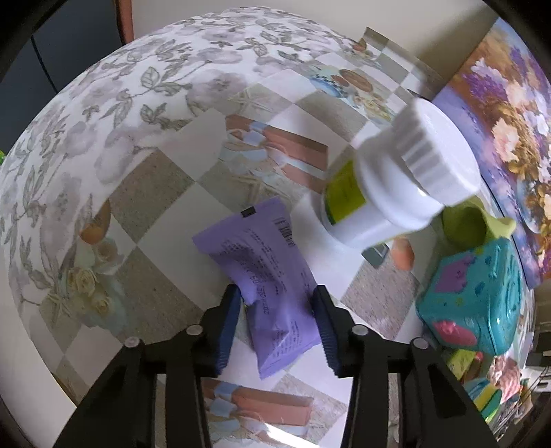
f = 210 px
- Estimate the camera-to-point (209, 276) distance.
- It's roughly 128 mm from the lens.
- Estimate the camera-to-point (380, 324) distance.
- It's roughly 141 mm from the lens.
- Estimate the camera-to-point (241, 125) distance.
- It's roughly 162 mm from the lens.
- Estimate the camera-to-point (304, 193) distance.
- It's roughly 156 mm from the lens.
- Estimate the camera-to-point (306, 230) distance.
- It's roughly 149 mm from the lens.
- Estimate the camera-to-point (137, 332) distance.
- It's roughly 109 mm from the lens.
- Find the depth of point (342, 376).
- It's about 65 mm away.
